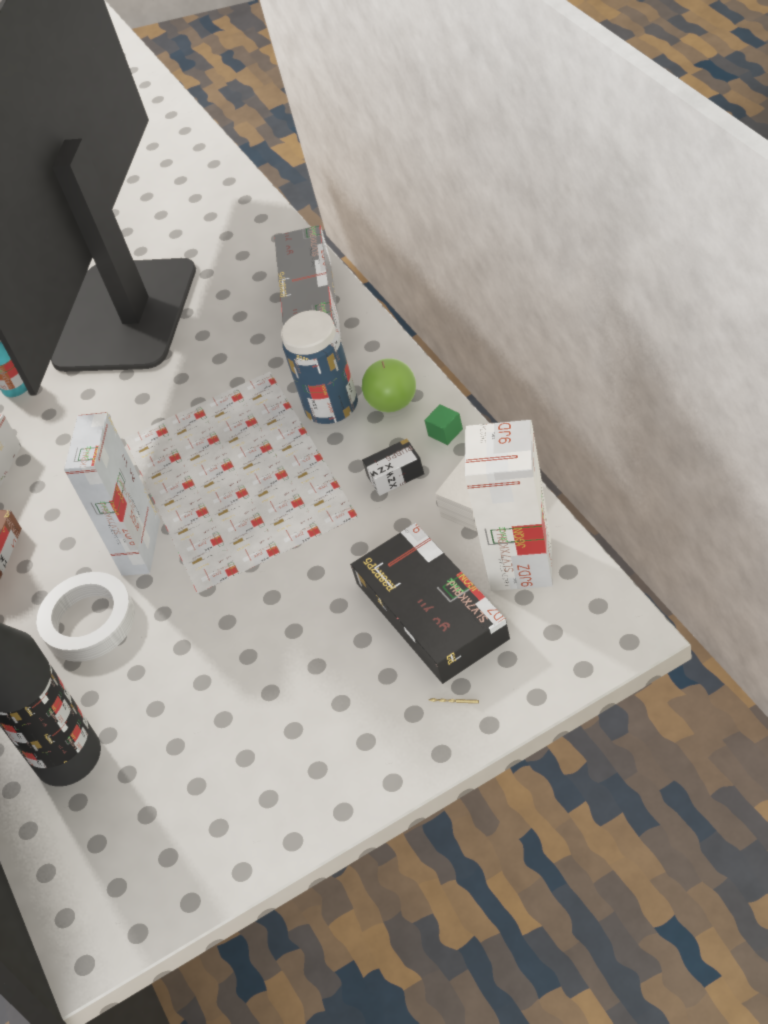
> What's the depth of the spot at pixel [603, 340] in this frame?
7 feet
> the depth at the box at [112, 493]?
5 feet
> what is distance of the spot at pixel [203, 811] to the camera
5 feet
